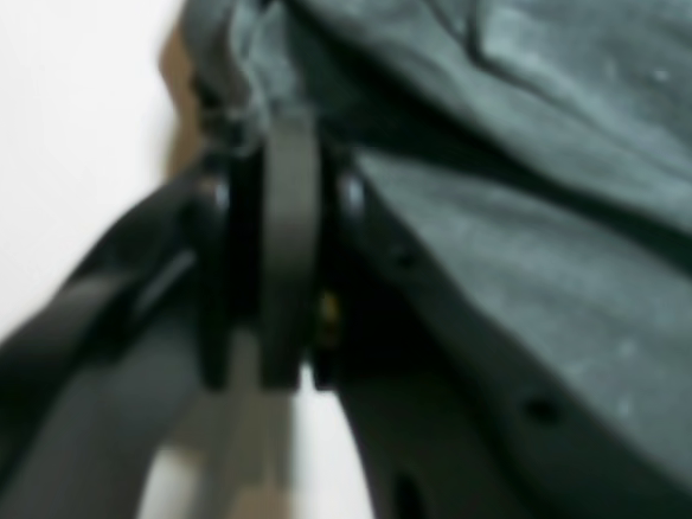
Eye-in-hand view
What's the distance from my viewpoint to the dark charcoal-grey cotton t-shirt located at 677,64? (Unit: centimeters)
14.6 cm.
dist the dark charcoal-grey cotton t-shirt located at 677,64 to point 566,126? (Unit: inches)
approx 1.2 in
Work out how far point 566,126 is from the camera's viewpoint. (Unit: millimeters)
Approximately 139 mm.
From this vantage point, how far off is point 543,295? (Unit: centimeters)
Approximately 13.7 cm.
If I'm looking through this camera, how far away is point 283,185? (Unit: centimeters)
Its depth is about 9.8 cm.
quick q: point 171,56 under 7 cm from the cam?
no
